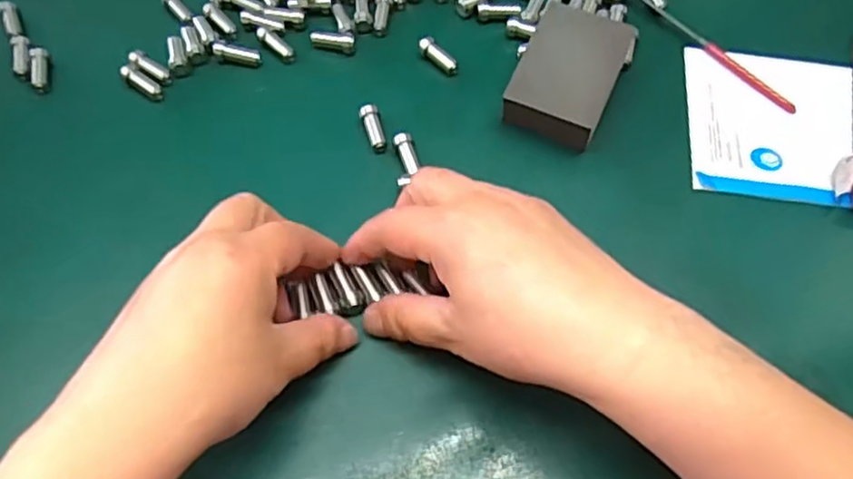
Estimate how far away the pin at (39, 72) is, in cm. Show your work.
Opposite edges: (39, 47), (39, 91)
Actual size: about 2.5 cm
Size in pixels = 91 - 47 = 44 px
Focal length: about 700 px
Distance = focal length * actual size / size in pixels = 700 * 2.5 / 44 = 39.8 cm
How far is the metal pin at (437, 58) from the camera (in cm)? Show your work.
Opposite edges: (419, 39), (455, 73)
Actual size: about 2.9 cm
Size in pixels = sqrt((455 - 419)^2 + (73 - 39)^2) = 50 px
Distance = focal length * actual size / size in pixels = 700 * 2.9 / 50 = 40.6 cm
